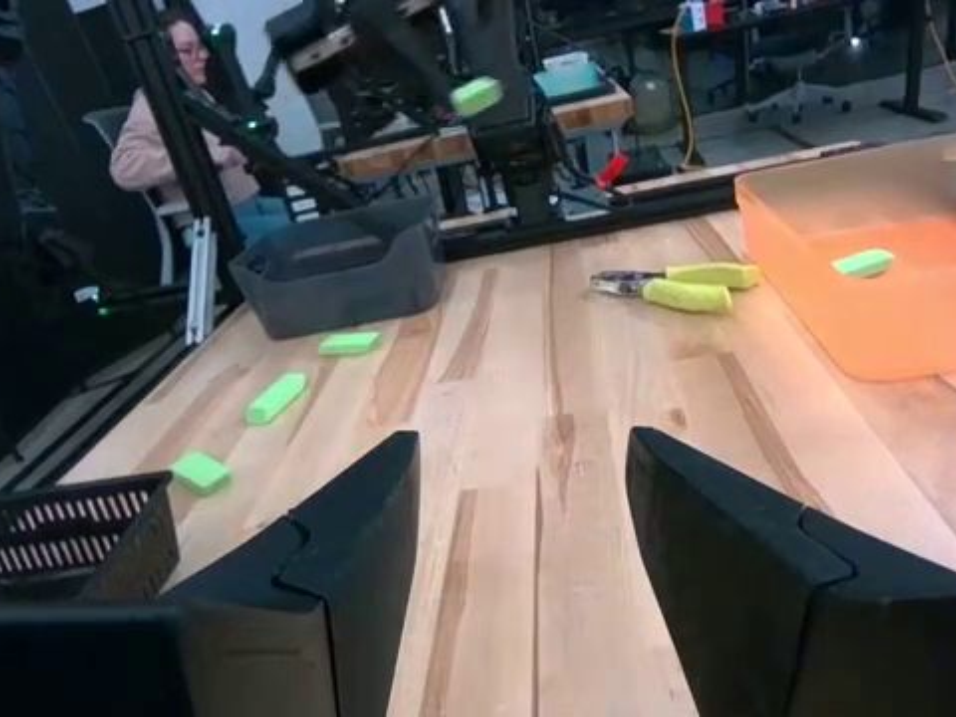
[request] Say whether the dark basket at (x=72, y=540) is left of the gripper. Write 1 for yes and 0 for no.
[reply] 1
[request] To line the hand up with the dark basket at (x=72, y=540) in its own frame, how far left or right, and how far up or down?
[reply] left: 241 mm, down: 169 mm
